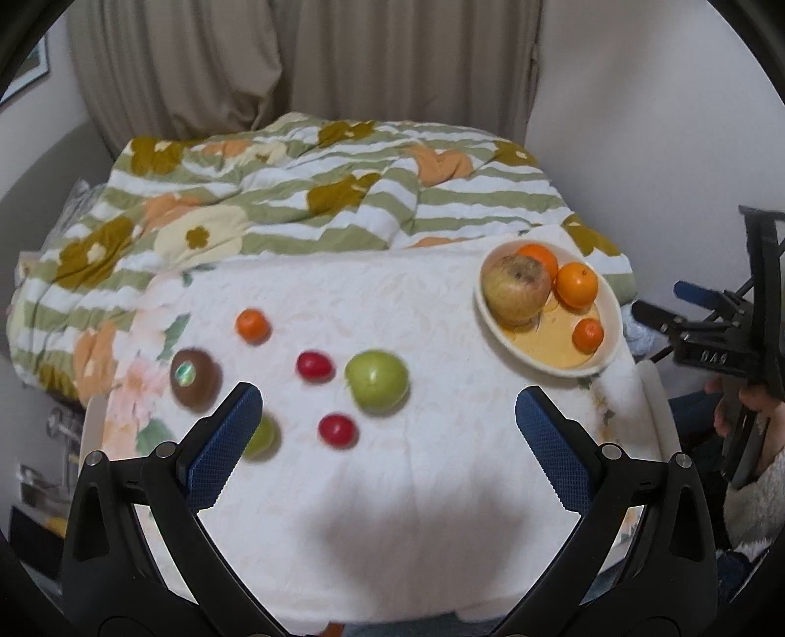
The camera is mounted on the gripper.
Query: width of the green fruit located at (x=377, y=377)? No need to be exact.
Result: Roughly 5 centimetres
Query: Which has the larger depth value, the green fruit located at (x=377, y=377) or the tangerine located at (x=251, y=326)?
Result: The tangerine
